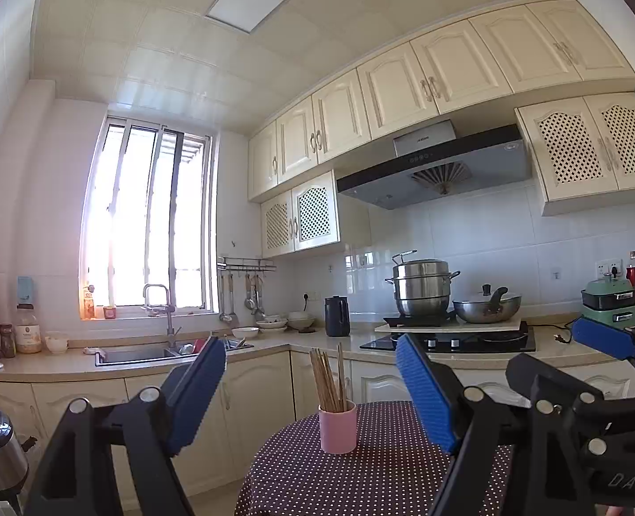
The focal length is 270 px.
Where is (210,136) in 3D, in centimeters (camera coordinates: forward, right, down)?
(196.3, -87.2, -100.7)

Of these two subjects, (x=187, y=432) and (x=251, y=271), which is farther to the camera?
(x=251, y=271)

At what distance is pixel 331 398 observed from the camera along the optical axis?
22.17 inches

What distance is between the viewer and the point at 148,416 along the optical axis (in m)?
0.060

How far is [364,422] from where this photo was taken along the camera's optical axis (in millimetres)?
634

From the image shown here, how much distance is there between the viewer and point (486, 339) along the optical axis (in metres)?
0.979

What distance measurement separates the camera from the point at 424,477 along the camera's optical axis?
0.363m

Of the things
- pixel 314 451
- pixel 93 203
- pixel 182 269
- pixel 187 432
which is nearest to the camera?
pixel 187 432

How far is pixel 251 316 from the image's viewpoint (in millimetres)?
1956

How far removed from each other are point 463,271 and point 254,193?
156.2 centimetres

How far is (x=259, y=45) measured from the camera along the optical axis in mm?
1164

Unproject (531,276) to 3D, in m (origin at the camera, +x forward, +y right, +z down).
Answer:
(1.079, 1.102, 0.082)

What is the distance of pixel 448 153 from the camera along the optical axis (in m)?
0.941

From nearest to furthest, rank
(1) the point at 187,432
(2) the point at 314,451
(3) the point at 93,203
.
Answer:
(1) the point at 187,432 < (2) the point at 314,451 < (3) the point at 93,203

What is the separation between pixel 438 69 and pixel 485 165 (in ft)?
1.711

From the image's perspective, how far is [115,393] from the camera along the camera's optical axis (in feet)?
2.440

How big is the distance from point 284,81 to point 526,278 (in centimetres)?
185.6

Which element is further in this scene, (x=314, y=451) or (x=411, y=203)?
(x=411, y=203)

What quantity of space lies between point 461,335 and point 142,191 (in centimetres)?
206.1

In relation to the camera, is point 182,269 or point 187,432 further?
point 182,269

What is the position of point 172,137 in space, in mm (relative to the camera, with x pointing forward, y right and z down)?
(1751, -1112, -952)

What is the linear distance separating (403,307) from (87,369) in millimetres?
1400

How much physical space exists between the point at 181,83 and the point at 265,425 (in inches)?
83.03
